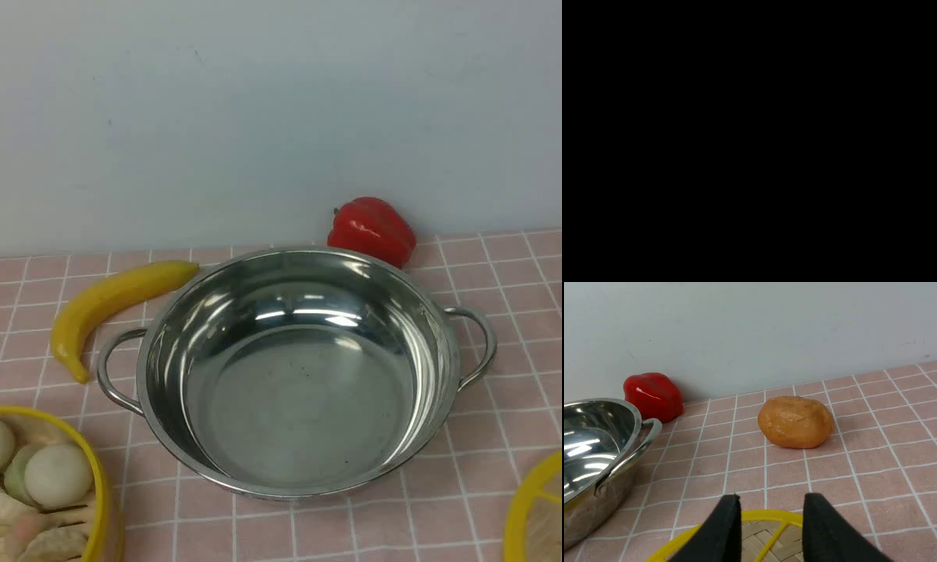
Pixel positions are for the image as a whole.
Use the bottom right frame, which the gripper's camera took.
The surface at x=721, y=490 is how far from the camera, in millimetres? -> 367 millimetres
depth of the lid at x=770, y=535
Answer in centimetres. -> 23.2 centimetres
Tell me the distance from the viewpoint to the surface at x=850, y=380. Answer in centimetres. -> 50.5 centimetres
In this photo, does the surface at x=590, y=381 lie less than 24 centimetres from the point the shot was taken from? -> no
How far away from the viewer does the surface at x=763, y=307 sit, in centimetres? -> 46.4 centimetres
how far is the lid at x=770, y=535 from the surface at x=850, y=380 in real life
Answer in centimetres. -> 33.1 centimetres
